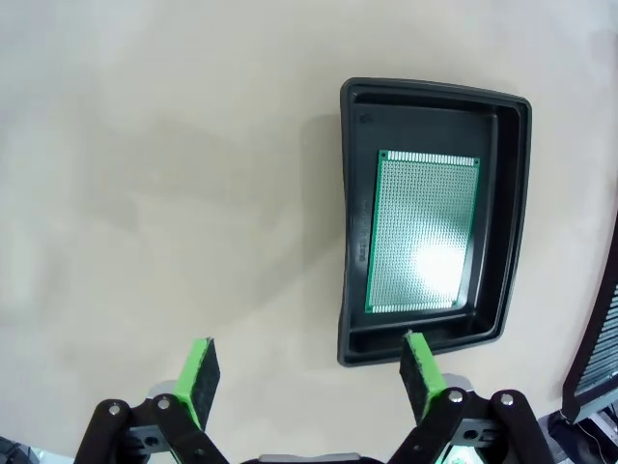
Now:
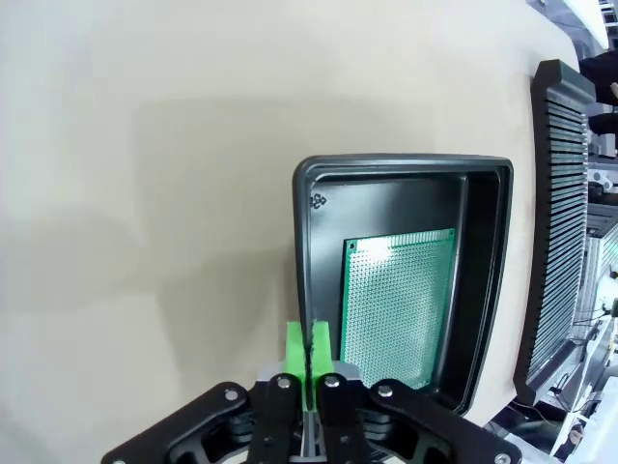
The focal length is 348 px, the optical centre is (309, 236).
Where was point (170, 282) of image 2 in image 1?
[188, 160]
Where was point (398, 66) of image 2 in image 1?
out of view
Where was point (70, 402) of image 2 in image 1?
[90, 254]
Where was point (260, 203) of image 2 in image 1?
[279, 101]
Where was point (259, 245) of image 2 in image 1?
[274, 139]
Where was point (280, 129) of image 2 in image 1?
[307, 37]
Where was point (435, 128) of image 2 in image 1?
[491, 60]
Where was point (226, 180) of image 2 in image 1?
[249, 77]
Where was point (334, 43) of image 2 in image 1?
out of view
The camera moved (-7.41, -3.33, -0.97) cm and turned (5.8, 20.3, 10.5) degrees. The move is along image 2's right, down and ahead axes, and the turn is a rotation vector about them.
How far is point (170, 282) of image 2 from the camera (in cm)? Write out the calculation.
In image 1: (188, 160)
Lens distortion: too large to triangulate
Depth by eye ≈ 18.3 cm
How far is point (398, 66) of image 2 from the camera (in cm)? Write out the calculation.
In image 1: out of view, so can't triangulate
Depth by eye ≈ 23.6 cm
